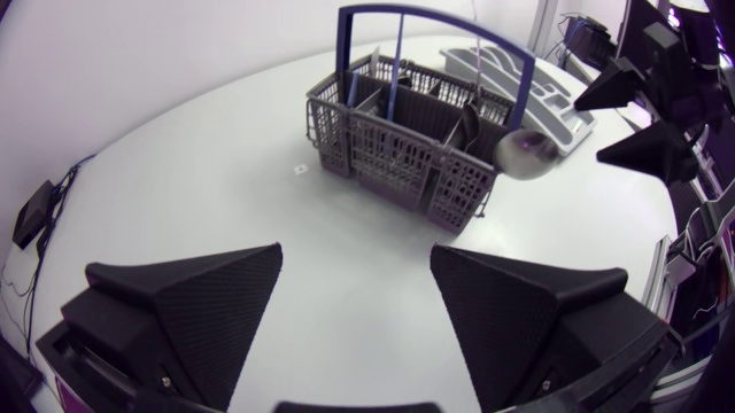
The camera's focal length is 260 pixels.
[request] the basket at pixel column 402, row 138 or the spot at column 351, row 154 nearer to camera
[reply] the basket at pixel column 402, row 138
[request] Does the spot at column 236, row 166 lie beyond 20 centimetres of the camera? Answer yes or no.
[reply] yes
[request] What's the camera depth reading for the spot at column 227, row 308, in cm?
[reply] 7 centimetres
[request] depth from camera for the spot at column 480, row 291
Give it in cm.
[reply] 7 centimetres
[request] If you stretched a string from the basket at pixel column 402, row 138 straight to the spot at column 351, row 154, how long would it be, in cm?
[reply] 8 centimetres
[request] depth from camera for the spot at column 451, row 95
Give it in cm.
[reply] 32 centimetres
[request] Need depth of the spot at column 493, row 193 from the camera. Give it in cm.
[reply] 33 centimetres
[request] camera to the spot at column 544, row 279 distance pls
Give it in cm.
[reply] 5 centimetres
